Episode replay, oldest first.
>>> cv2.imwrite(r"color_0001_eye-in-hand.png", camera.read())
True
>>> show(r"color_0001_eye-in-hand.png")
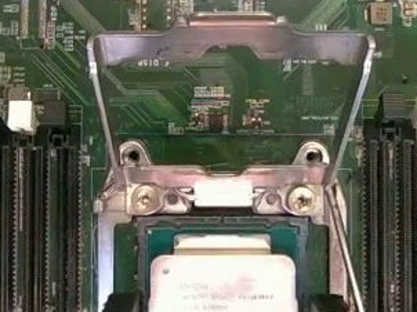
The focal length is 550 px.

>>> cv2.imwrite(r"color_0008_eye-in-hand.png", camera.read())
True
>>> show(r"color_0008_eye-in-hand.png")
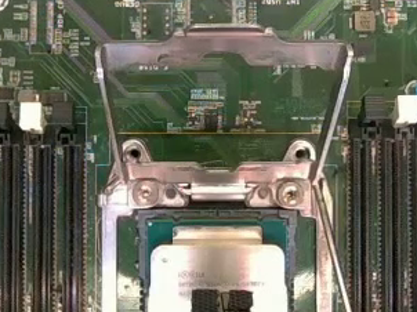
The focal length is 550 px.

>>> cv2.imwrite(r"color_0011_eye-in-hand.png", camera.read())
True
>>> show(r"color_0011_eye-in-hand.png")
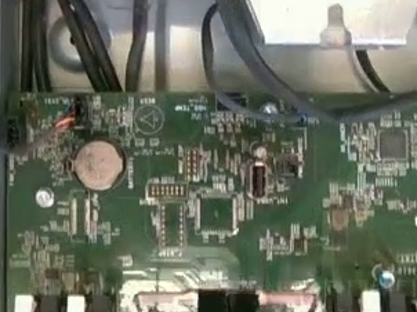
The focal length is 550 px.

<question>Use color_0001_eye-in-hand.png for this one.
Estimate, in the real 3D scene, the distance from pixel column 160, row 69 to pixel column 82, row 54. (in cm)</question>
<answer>2.5</answer>
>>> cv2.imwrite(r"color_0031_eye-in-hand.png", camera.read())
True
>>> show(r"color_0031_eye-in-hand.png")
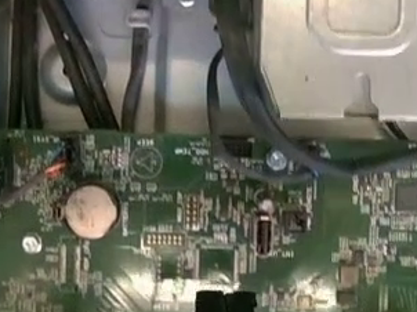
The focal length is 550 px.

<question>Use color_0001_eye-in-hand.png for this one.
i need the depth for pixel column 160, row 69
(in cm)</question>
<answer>16.9</answer>
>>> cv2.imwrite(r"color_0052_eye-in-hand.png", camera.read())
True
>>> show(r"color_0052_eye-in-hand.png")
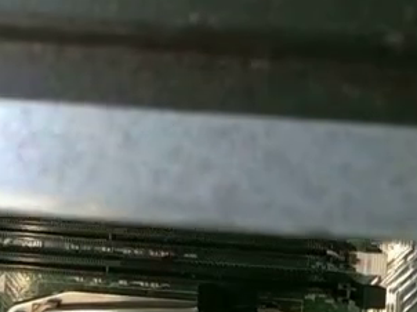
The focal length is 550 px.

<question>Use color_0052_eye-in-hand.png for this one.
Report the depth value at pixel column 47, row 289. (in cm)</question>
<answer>18.0</answer>
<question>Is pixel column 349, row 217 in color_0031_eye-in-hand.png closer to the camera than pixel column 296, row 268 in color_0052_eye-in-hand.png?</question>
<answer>No.</answer>
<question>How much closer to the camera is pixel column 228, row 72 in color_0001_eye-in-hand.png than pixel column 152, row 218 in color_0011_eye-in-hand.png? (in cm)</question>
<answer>6.4</answer>
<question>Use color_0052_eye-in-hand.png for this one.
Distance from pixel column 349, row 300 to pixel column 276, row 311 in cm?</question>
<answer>2.4</answer>
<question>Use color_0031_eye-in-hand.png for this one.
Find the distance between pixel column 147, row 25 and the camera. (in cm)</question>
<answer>21.9</answer>
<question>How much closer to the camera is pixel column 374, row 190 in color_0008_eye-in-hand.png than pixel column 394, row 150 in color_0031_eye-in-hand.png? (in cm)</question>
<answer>3.0</answer>
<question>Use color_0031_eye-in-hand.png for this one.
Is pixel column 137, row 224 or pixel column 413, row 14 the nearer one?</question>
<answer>pixel column 413, row 14</answer>
